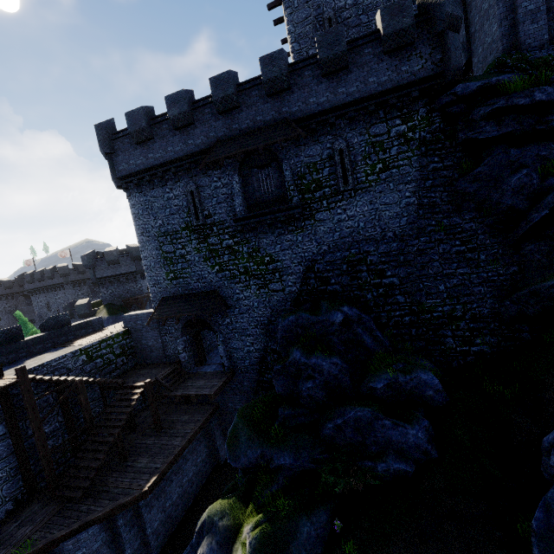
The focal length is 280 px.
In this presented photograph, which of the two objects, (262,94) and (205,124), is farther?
(205,124)

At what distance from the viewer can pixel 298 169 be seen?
615 inches

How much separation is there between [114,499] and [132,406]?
14.1 ft

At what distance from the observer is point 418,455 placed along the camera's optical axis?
1053 cm

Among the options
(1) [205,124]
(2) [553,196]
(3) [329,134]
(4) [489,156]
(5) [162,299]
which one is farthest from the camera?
(5) [162,299]

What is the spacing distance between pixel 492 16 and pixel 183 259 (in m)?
20.2

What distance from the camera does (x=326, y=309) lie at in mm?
14016

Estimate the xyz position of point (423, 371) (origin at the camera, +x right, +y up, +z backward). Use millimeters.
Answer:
(6178, -3991, -11664)

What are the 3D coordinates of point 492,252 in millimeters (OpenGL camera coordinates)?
(10120, 1161, -13031)

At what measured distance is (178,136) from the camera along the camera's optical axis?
666 inches

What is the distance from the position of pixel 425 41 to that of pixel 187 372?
22.5 meters

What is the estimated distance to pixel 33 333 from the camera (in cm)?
3472

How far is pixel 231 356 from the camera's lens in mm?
18594

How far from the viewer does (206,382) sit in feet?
57.4

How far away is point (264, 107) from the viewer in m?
15.3

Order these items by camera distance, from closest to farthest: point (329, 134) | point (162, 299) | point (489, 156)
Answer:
1. point (489, 156)
2. point (329, 134)
3. point (162, 299)

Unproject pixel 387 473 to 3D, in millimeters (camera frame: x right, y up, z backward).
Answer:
(4221, -7498, -10594)

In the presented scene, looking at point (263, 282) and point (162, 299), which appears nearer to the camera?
point (263, 282)

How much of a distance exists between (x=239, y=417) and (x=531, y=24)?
22.5 metres

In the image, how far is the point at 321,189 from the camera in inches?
608

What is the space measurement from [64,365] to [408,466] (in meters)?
18.1

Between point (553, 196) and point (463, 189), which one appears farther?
point (463, 189)

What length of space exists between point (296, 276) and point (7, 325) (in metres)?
66.5
